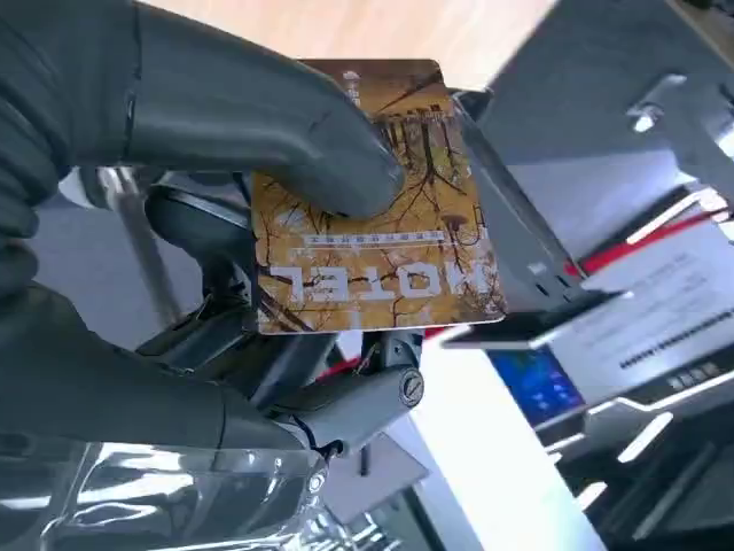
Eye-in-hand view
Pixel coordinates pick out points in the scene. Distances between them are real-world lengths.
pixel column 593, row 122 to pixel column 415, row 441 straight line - 2.3 metres
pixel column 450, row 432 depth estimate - 3.2 metres
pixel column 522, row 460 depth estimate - 3.3 metres
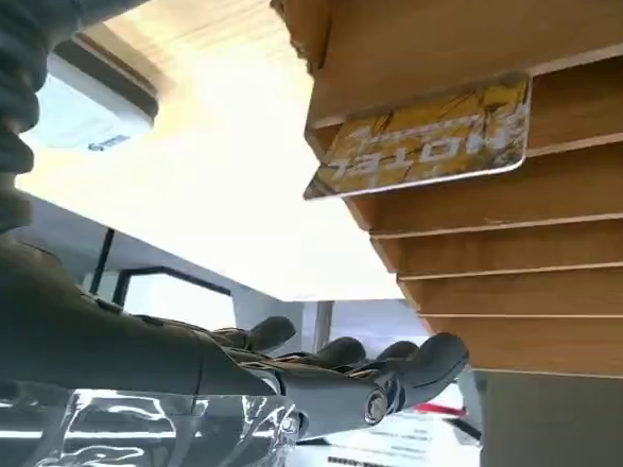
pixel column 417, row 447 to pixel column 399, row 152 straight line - 6.9 metres
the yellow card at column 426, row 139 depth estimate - 0.1 metres
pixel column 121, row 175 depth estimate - 0.4 metres
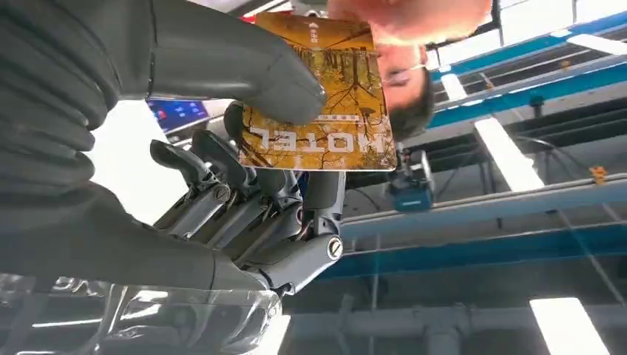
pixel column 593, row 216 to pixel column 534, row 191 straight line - 0.6 metres
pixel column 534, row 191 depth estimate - 2.2 metres
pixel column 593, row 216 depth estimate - 2.3 metres
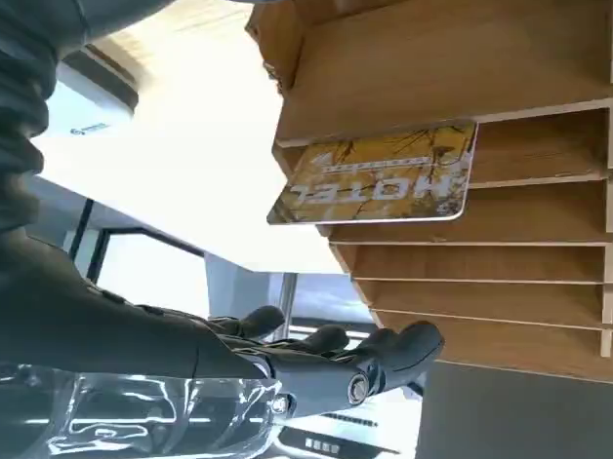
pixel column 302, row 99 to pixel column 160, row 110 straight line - 0.2 metres
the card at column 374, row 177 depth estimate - 0.1 metres
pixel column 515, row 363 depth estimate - 0.2 metres
